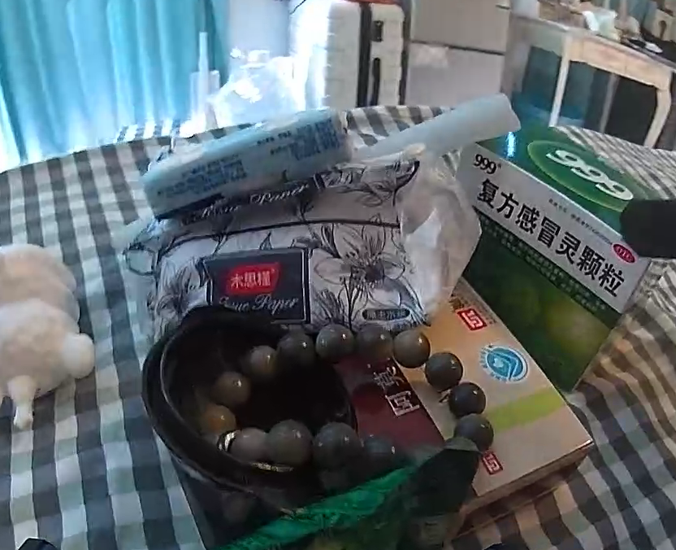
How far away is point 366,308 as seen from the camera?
0.524 feet

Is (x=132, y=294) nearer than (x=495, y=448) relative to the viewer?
No

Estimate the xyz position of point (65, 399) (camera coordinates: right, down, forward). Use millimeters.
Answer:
(-100, 42, 162)

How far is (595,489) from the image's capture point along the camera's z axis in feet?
0.526

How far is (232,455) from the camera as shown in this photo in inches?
4.41

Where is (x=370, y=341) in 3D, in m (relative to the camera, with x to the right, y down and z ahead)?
(0.010, 0.019, 0.146)

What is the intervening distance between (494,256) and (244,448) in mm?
135

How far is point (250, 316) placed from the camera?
15.3cm

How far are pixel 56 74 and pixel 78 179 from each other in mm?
1701

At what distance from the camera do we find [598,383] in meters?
0.201

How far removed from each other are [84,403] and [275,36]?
1828 mm

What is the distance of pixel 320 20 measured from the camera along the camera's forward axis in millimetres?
1433

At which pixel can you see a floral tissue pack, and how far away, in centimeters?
(288, 261), 16.3 centimeters

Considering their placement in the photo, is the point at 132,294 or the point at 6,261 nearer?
the point at 6,261

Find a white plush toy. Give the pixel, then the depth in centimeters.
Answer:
(28,326), 15.8 centimeters

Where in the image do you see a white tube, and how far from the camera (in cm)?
(451, 127), 18.5 cm

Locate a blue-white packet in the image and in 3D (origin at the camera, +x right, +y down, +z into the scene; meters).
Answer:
(248,159), at (-0.028, -0.038, 0.159)

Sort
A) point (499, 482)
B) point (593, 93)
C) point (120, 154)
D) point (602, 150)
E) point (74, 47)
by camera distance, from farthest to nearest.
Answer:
point (593, 93), point (74, 47), point (602, 150), point (120, 154), point (499, 482)

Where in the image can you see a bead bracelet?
(280, 408)

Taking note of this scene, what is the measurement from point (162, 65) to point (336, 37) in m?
0.693

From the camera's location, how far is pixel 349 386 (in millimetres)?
147

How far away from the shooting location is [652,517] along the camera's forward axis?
0.153m
